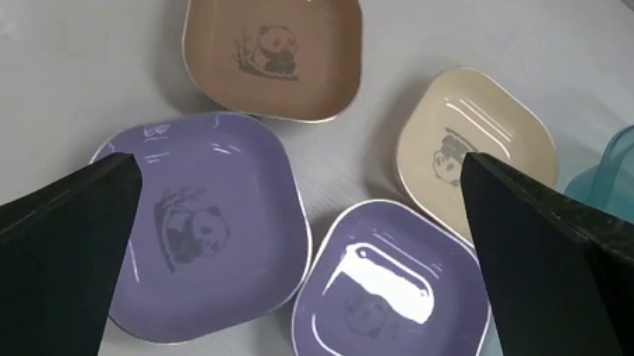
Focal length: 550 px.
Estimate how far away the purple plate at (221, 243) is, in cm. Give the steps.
Real span ≈ 14.3 cm
Opposite edges: (179, 119), (221, 328)
Span in pixels = sqrt((221 - 179)^2 + (328 - 119)^2) = 213 px
Depth = focal length * real span / span in pixels = 550 * 14.3 / 213 = 36.9 cm
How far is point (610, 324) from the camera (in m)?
0.076
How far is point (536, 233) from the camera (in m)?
0.101
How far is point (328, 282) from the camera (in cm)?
41.1
